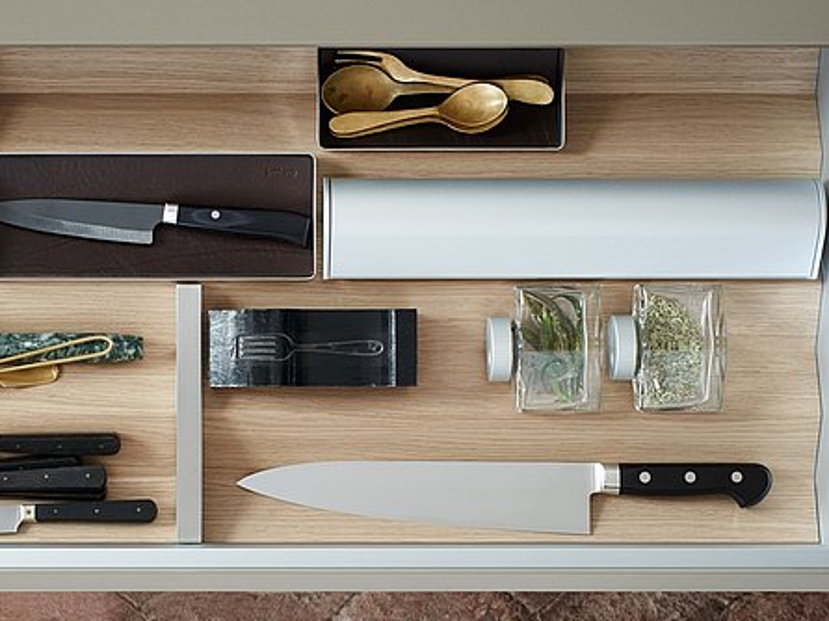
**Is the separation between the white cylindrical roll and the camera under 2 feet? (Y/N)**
N.

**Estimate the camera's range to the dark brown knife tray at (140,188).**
Roughly 4.2 feet.

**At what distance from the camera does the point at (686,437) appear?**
Roughly 4.2 feet.

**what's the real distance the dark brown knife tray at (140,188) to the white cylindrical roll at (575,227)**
Roughly 1.0 feet.

